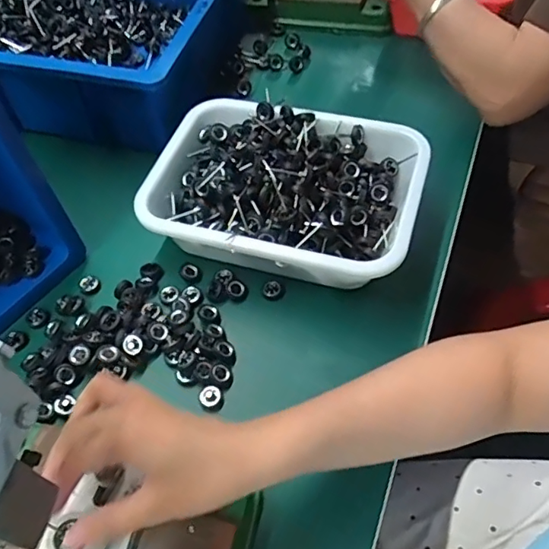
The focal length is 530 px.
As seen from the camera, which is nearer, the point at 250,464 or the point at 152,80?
the point at 250,464

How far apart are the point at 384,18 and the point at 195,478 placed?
0.648 m

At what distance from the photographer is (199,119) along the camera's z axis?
54.7cm

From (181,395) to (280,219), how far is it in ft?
0.579

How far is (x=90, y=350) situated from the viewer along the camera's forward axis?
447 mm

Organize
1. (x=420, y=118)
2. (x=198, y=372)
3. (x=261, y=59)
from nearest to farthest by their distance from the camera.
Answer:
(x=198, y=372), (x=420, y=118), (x=261, y=59)

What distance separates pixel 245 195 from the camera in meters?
0.467

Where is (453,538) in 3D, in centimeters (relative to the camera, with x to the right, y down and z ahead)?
(17.2, 25.4, 50.2)

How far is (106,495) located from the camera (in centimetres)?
35.4

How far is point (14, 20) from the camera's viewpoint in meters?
0.664

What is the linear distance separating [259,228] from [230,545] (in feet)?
0.822

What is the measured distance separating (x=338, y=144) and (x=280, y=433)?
0.320 meters

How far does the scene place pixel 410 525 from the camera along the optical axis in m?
0.515

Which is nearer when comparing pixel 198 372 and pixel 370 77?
pixel 198 372

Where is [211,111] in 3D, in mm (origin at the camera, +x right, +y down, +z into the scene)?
(-66, -167, 549)

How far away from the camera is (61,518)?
0.313 meters

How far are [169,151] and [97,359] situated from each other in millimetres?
223

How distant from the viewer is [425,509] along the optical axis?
1.721 ft

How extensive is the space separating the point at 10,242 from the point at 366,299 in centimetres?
35.2

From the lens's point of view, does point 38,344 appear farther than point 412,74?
No

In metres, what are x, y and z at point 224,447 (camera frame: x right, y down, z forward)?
(-0.029, 0.100, 0.300)

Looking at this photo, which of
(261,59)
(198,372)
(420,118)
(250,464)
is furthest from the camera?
(261,59)

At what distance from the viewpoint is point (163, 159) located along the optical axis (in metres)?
0.537
